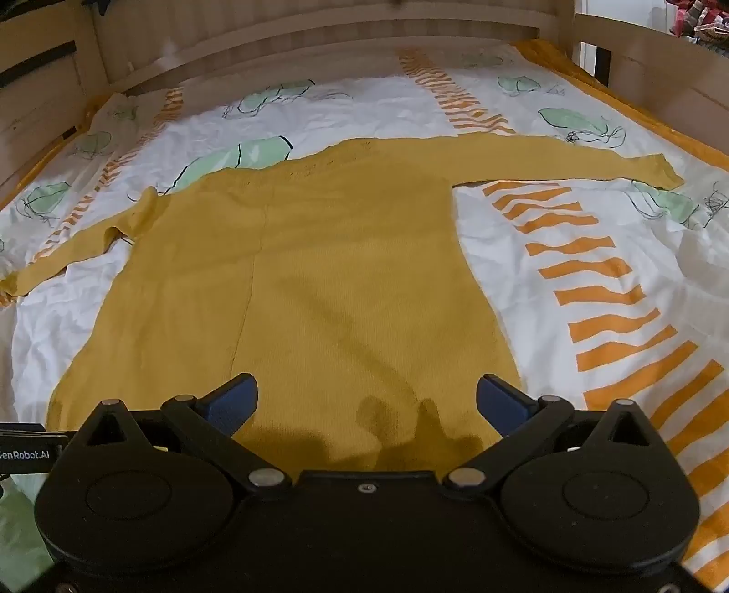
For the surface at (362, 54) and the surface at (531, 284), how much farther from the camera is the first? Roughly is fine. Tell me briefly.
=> Just about 61 centimeters.
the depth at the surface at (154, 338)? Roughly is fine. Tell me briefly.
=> It's about 24 centimeters away.
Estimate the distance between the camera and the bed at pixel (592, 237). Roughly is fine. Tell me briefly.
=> The camera is 25 centimeters from the bed at pixel (592, 237).
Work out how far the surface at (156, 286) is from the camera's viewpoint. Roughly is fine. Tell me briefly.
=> I'd say 28 centimeters.
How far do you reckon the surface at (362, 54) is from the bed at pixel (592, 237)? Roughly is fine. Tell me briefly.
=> Roughly 93 centimeters.
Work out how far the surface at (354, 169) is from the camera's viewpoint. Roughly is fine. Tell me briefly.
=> About 37 centimeters from the camera.
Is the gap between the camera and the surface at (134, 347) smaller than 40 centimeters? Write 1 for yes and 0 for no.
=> 1
